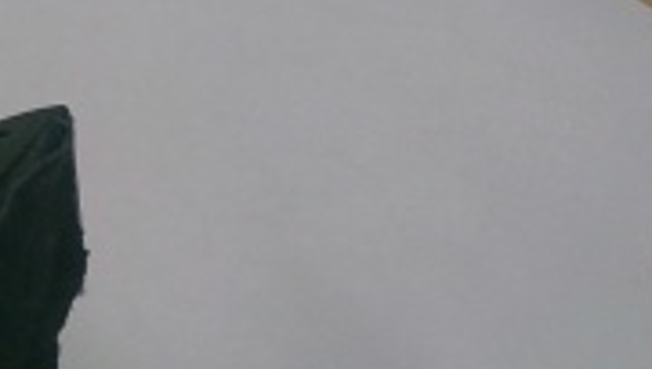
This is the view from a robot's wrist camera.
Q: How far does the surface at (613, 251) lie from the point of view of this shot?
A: 26.6 centimetres.
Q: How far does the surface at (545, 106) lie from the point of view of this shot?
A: 31.6 centimetres.
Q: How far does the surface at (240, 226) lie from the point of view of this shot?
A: 22.2 centimetres.
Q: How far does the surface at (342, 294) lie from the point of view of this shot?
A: 21.7 centimetres.
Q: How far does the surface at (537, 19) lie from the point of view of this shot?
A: 37.0 centimetres.
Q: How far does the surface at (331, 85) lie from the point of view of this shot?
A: 28.2 centimetres.
